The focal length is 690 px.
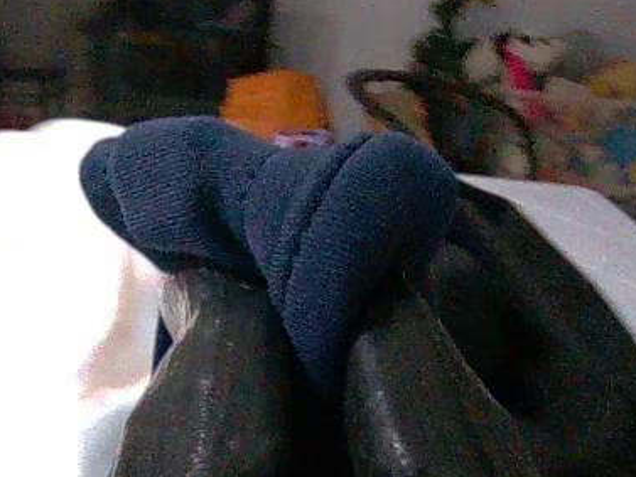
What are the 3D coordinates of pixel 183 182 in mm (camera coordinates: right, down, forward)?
(-16, -7, 81)

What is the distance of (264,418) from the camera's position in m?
0.060

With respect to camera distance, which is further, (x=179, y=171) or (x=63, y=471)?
(x=63, y=471)

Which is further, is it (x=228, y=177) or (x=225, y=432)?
(x=228, y=177)

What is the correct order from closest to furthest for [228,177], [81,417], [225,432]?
1. [225,432]
2. [228,177]
3. [81,417]

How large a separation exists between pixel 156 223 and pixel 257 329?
0.023m

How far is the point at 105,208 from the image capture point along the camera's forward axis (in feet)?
0.314

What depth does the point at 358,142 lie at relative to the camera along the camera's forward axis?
75mm

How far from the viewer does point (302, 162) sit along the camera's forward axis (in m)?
0.076

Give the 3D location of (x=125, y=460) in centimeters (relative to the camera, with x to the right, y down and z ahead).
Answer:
(-1.7, 2.0, 5.9)

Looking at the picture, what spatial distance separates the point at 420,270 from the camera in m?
0.079

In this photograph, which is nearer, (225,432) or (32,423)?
(225,432)

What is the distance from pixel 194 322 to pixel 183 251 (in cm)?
1.3

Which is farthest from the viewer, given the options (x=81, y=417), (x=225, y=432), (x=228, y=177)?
(x=81, y=417)

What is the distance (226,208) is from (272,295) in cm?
1.4

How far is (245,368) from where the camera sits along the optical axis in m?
0.064

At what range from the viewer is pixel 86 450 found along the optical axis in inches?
7.15

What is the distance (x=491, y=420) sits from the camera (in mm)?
63

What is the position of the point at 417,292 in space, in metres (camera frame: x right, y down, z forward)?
(0.011, 0.006, 0.076)

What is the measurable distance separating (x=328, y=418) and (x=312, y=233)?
19mm

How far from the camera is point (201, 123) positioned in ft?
0.278

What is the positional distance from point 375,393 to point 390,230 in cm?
1.7

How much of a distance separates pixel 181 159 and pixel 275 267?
0.021 metres
